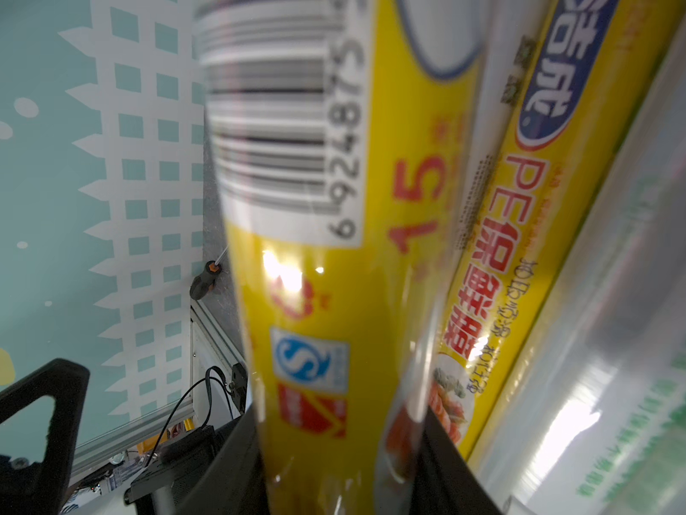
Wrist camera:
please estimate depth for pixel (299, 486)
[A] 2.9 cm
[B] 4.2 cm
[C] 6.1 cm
C
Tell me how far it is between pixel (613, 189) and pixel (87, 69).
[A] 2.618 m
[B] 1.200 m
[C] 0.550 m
C
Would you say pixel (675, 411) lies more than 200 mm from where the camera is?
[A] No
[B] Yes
A
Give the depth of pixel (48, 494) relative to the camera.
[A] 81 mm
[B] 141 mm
B
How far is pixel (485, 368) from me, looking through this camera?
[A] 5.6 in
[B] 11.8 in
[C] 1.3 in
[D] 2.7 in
A
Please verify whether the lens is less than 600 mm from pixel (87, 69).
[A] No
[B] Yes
B
